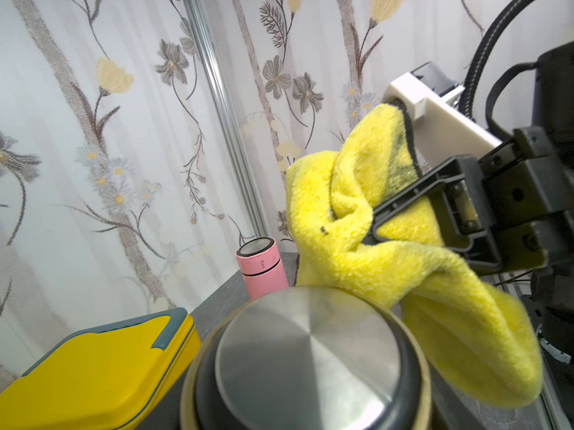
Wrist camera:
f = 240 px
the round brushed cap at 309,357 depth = 0.07 m
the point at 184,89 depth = 0.73 m
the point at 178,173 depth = 0.70 m
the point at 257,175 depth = 0.86 m
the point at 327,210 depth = 0.12 m
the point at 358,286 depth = 0.10 m
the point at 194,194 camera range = 0.74 m
